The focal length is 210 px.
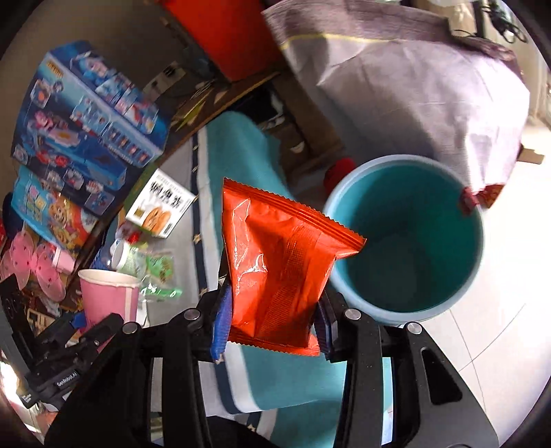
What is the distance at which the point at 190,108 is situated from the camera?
602 mm

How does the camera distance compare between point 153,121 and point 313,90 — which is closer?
point 313,90

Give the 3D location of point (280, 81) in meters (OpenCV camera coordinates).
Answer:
(0.020, -0.360, 0.459)

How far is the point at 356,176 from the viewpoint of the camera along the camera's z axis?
0.29 m

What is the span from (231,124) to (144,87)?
1.984ft

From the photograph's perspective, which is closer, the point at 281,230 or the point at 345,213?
the point at 281,230

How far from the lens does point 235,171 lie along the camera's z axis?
339 mm

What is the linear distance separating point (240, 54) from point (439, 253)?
660 mm

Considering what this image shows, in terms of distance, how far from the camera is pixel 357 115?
1.146ft

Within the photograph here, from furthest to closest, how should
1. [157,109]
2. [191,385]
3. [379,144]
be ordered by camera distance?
[157,109], [379,144], [191,385]

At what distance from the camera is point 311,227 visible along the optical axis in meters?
0.10

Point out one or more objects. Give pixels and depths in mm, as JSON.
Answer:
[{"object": "crinkled red snack packet", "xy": [275, 248], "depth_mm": 103}, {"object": "lilac cloth-covered bulk", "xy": [413, 96], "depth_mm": 245}, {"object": "teal-edged cloth", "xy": [238, 161], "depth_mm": 349}, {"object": "open teal bin", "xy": [406, 241], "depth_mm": 425}, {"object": "cup", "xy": [106, 293], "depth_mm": 142}]

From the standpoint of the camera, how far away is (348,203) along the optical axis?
317mm

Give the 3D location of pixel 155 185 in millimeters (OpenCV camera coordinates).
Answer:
(-189, -59, 302)

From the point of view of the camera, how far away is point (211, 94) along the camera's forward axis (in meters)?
0.57

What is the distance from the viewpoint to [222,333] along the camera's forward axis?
7.8 centimetres

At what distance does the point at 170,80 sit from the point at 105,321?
907 millimetres

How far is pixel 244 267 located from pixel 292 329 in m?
0.04
